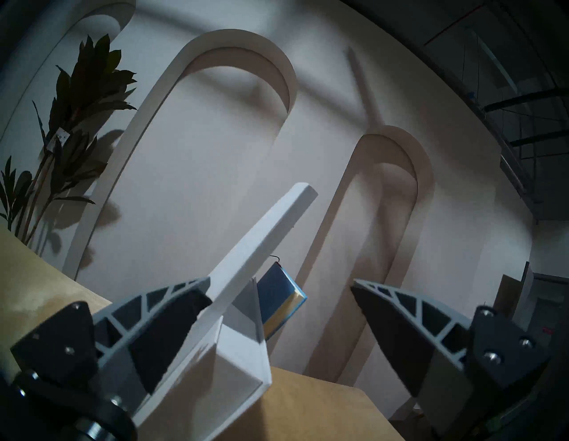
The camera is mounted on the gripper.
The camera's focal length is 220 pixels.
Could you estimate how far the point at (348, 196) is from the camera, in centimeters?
I'd estimate 164.0 cm.
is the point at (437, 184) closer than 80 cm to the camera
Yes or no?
no
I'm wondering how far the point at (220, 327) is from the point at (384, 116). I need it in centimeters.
Around 178.6 cm.
